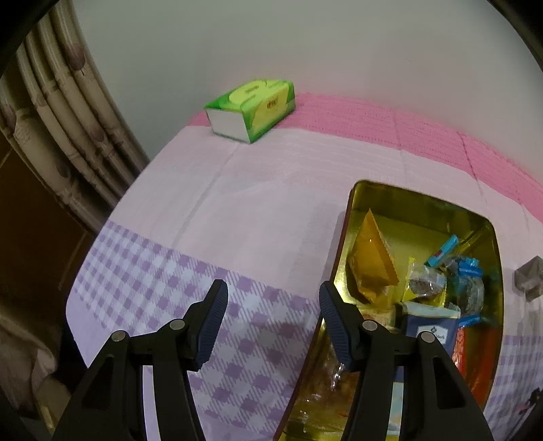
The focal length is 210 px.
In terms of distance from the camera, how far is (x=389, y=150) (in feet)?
0.84

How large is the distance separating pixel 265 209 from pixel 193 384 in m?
0.19

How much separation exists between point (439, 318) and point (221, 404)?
19.4 centimetres

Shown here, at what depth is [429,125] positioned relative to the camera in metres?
0.28

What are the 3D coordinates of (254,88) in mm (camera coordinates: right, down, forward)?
(-30, -235, 285)

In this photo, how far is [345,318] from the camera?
0.263 ft

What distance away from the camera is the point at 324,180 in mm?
239

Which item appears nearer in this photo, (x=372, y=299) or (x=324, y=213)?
(x=372, y=299)

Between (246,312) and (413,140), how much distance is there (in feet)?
1.14

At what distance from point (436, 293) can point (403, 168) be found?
17.7cm

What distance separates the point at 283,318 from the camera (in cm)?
16.7

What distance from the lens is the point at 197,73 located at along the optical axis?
388mm

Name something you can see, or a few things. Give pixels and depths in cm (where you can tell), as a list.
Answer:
- checked tablecloth (143, 277): 20.5 cm
- green tissue pack (253, 109): 26.0 cm
- snack tin (353, 203)

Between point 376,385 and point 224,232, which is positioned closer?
point 376,385

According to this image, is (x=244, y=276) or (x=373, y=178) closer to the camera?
(x=244, y=276)

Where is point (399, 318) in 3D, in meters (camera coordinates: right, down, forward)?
(0.107, 0.074, 0.143)

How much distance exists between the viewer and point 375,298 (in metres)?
0.15

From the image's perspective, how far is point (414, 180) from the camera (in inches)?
8.75
